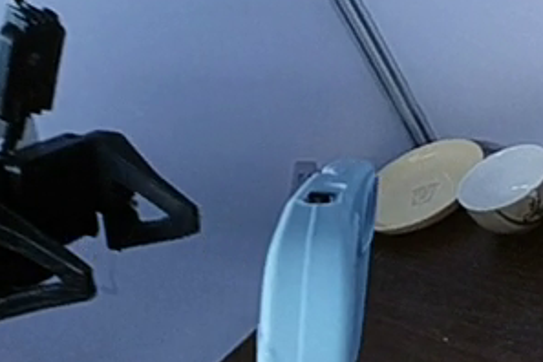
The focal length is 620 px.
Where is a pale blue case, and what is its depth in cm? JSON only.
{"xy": [320, 247], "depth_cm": 7.9}
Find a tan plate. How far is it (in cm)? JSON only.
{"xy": [417, 183], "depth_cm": 88.6}
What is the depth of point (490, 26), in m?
0.762
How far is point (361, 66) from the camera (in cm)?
96.2
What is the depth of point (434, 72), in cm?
90.0
